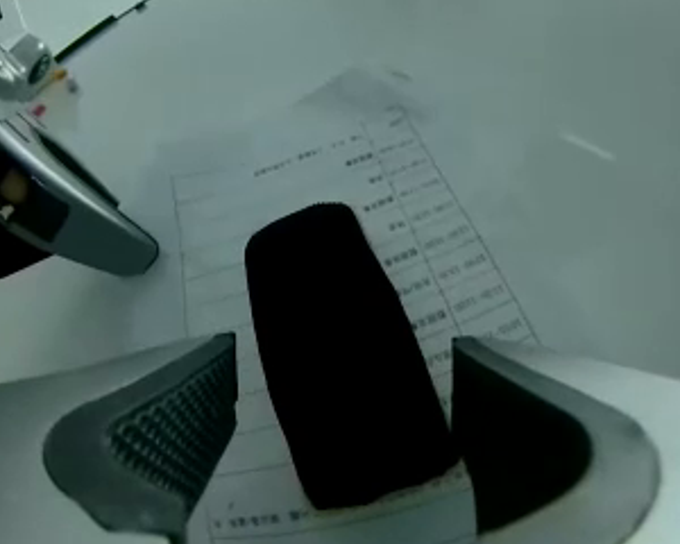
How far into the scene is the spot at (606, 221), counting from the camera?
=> Close to 140 millimetres.
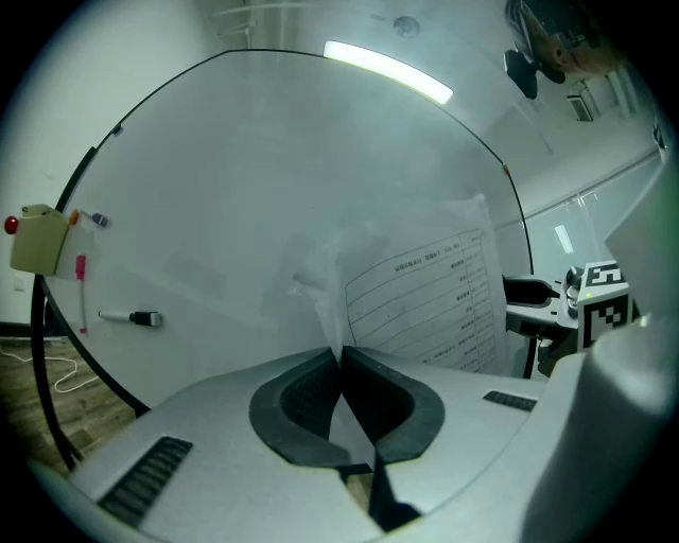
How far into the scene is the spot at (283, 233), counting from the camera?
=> Close to 152 millimetres.
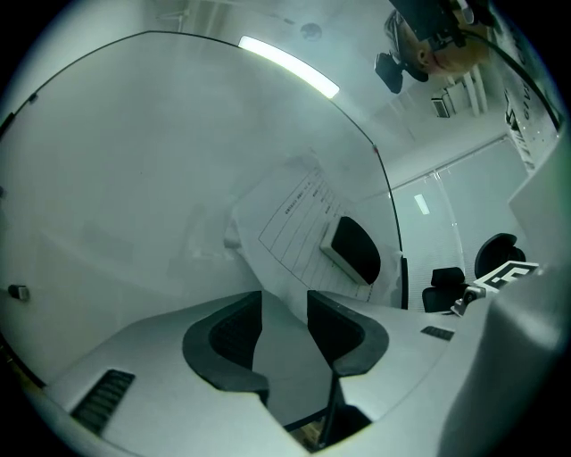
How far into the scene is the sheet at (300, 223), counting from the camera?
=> Close to 163 millimetres.
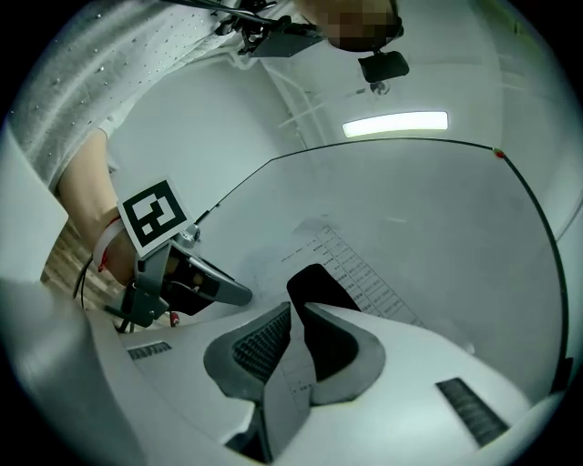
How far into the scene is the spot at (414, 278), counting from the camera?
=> Close to 124 millimetres.
